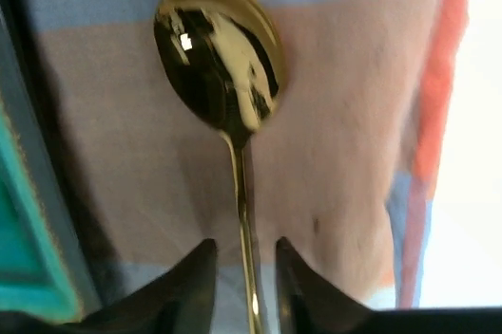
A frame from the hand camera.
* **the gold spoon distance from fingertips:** 76mm.
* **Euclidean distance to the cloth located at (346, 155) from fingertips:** 55mm.
